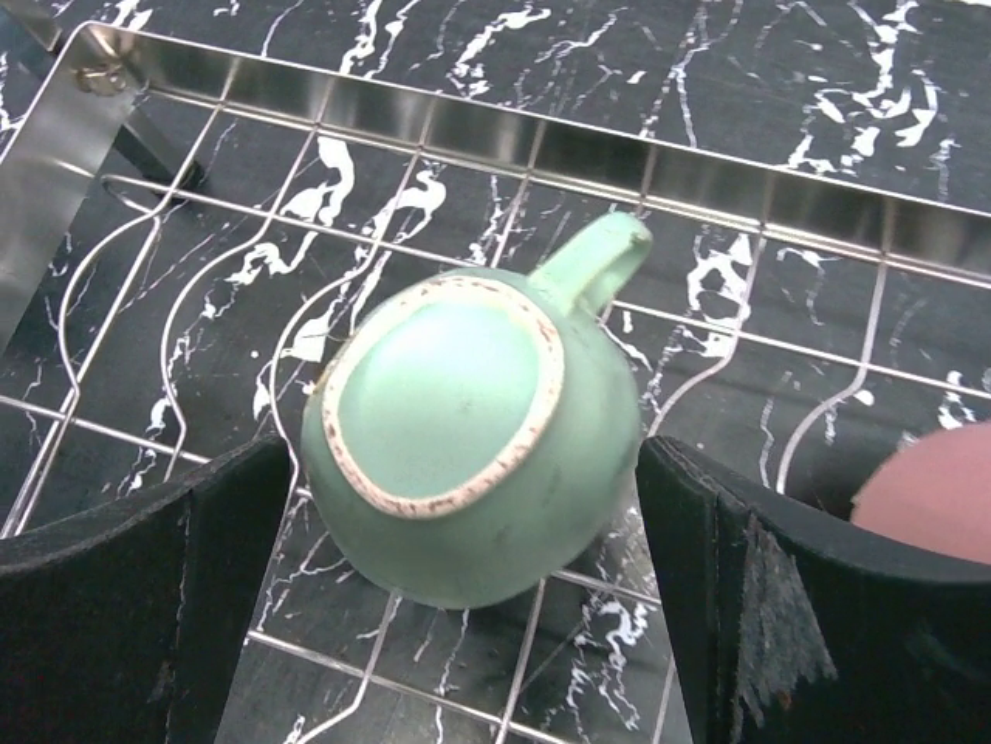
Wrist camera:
When swapping the salmon cup at (x=937, y=490) and the teal-green cup at (x=465, y=442), which object travels toward the left of the frame: the teal-green cup at (x=465, y=442) or the salmon cup at (x=937, y=490)?
the salmon cup
If an outpainting tool extended the scene outward past the teal-green cup at (x=465, y=442), away from the salmon cup at (x=937, y=490), which border would grow, left or right?
left
